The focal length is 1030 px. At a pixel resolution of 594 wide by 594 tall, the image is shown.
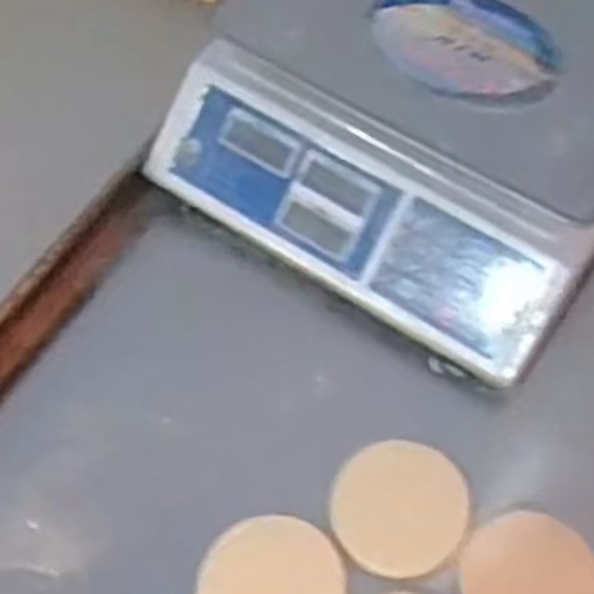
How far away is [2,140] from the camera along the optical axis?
3.551 feet

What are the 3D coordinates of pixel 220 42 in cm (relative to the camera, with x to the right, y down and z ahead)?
(-5.8, -19.5, 80.3)

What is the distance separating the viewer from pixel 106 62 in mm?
1094

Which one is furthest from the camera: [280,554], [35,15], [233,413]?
[35,15]

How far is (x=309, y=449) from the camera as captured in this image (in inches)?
29.96

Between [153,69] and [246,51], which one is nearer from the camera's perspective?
[246,51]

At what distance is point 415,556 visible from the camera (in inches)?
27.13

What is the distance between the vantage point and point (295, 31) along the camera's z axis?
80.4 cm

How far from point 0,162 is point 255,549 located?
22.72 inches

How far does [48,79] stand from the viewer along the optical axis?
3.554 ft

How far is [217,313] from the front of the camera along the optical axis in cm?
78.8

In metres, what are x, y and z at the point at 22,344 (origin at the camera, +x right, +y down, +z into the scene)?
(-0.210, 0.037, 0.802)

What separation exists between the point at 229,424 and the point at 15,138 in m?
0.474

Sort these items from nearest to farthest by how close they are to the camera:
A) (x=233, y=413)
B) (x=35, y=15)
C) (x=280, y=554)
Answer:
1. (x=280, y=554)
2. (x=233, y=413)
3. (x=35, y=15)

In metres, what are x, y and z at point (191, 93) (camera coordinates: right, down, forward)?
(-0.080, -0.156, 0.799)

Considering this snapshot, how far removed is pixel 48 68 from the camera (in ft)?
3.544

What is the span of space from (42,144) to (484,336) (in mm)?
569

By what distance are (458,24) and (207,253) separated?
26.8cm

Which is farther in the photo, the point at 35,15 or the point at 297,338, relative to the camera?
the point at 35,15

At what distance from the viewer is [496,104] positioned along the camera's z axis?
78.5 cm

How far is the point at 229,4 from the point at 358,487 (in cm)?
38.6

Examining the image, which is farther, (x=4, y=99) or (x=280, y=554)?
(x=4, y=99)

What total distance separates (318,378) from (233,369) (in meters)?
0.065
